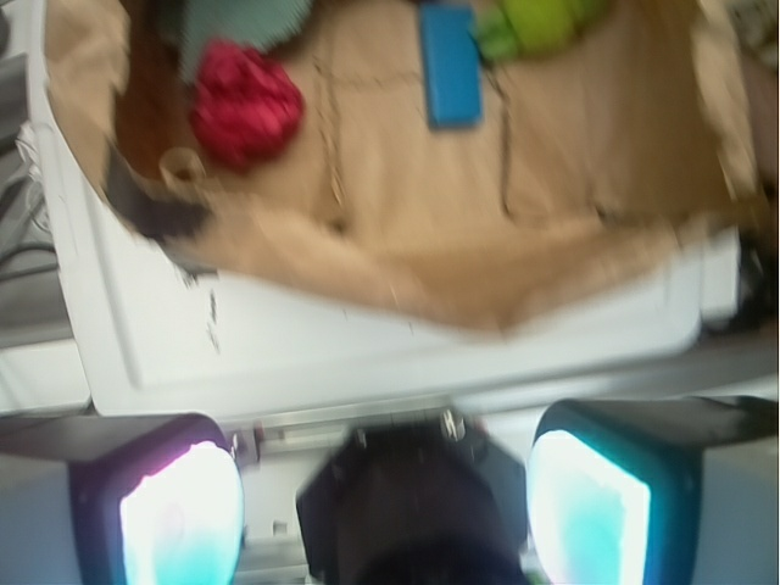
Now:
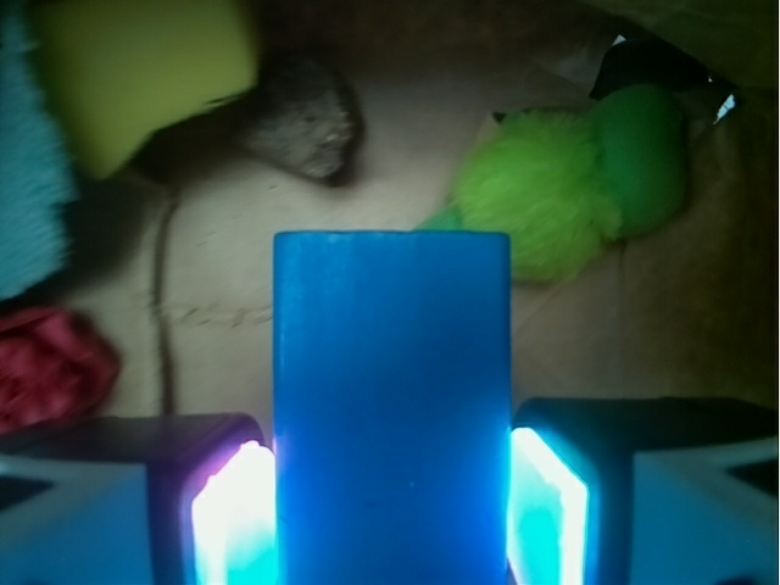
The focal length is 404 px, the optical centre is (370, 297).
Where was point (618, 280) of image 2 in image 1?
[585, 68]
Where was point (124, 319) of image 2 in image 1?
[309, 79]
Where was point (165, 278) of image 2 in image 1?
[333, 55]
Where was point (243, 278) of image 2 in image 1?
[378, 57]
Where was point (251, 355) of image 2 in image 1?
[382, 102]
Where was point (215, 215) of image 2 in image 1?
[362, 20]
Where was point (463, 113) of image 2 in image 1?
out of view
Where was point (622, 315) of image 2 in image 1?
[587, 88]
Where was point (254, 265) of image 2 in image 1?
[384, 49]
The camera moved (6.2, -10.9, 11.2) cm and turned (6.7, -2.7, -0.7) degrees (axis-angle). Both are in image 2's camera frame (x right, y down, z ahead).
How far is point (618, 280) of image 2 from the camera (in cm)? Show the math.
In image 1: (585, 68)
Lens distortion: too large to triangulate
Depth by eye ≈ 14.0 cm
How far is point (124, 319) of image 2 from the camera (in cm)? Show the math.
In image 1: (309, 79)
Lens distortion: small
With the camera's turn undone = (309, 79) rotated by (-6.7, 2.7, 0.7) degrees = (333, 137)
Shift in x = 333 − 124 = 209 px
Pixels from centre = 333 − 370 = -37 px
Depth = (focal length × move right − pixels from centre × move ahead) / shift = (404 × 6.2 − (-37) × 11.2) / 209 = (2504.8 − (-414.4)) / 209 = 2919.2 / 209 = 14.0 cm
